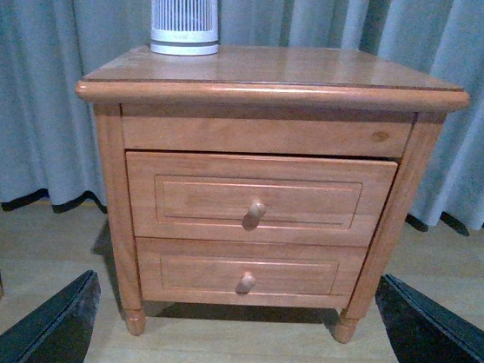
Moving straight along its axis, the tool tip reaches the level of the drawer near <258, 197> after 34.0 cm.
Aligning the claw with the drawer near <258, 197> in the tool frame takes 6.3 cm to the right and 14.7 cm down.
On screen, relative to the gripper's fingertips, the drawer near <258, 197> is higher.
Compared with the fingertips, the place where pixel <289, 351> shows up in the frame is lower.
